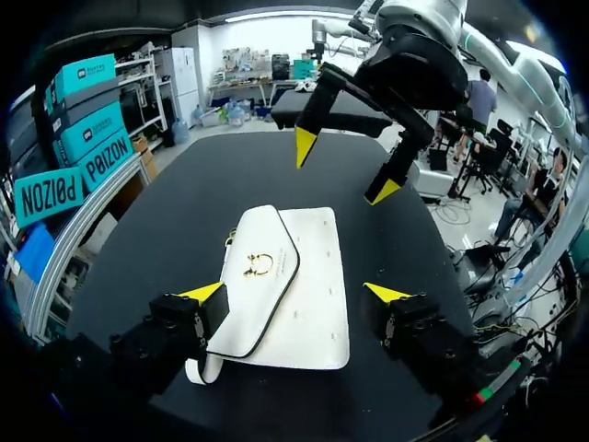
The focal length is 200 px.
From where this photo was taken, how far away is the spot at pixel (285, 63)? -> 3180 mm
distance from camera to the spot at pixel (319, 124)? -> 164 mm
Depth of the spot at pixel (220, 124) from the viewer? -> 3515 mm
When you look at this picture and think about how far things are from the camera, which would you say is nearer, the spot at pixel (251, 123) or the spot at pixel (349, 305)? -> the spot at pixel (349, 305)
